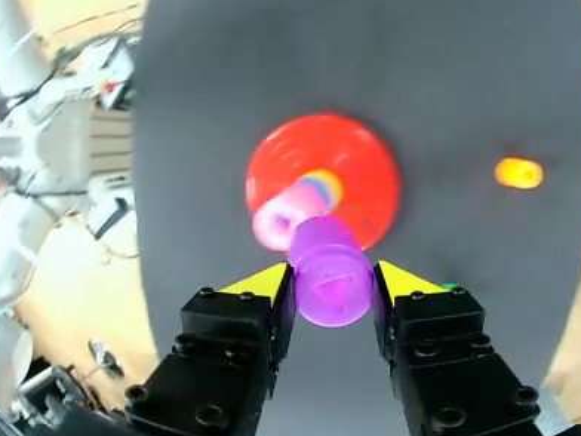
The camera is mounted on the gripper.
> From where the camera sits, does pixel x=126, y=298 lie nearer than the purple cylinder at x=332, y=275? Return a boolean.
False
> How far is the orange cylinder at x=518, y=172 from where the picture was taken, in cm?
Roughly 26.3cm from the viewpoint.
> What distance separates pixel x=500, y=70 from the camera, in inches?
Approximately 10.6in.
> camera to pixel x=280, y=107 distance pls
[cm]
Depth: 35.2cm.
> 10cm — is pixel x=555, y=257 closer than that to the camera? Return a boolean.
False
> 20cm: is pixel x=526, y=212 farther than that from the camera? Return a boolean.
True
